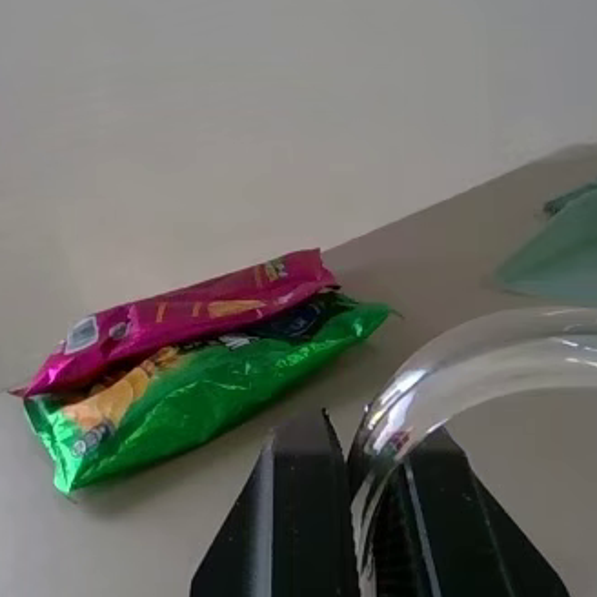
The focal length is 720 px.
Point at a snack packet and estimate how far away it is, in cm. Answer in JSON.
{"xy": [159, 408], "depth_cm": 36.8}
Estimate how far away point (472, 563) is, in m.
0.07
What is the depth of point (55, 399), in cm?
43.0
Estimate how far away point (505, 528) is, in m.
0.07
